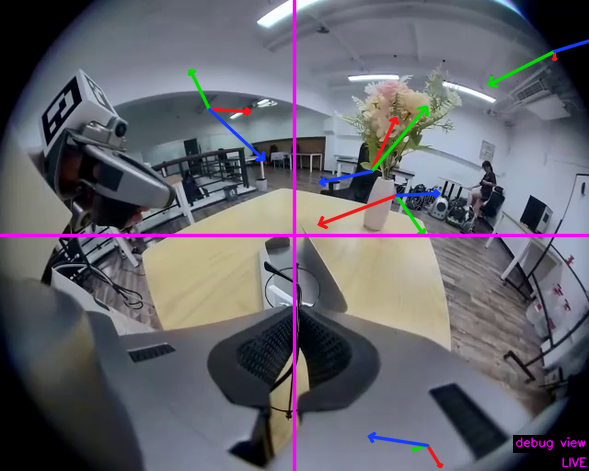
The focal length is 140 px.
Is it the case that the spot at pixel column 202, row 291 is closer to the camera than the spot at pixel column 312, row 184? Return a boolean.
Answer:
true
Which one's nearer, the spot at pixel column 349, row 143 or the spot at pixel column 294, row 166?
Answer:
the spot at pixel column 349, row 143
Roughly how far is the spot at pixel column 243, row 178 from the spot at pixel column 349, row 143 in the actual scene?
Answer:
12.4 feet
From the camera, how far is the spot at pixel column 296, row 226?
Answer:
1.2 feet
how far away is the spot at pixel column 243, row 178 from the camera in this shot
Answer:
9.7 feet
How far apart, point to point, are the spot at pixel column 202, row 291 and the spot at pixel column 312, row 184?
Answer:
12.6 feet
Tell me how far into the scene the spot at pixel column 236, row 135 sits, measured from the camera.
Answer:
16.8 feet
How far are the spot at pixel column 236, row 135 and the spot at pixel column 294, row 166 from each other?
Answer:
9.8 feet
